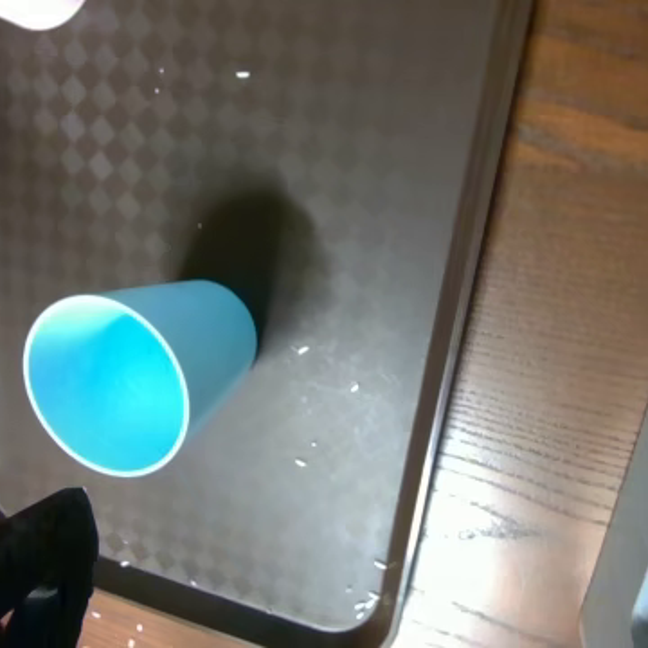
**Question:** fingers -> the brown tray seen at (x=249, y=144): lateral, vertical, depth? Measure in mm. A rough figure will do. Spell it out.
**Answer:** Left seventy-four millimetres, up thirty-one millimetres, forward two hundred twenty-two millimetres

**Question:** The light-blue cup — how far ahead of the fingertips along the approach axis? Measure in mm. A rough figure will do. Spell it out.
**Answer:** One hundred eighty-six millimetres

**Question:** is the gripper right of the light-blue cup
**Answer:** Yes

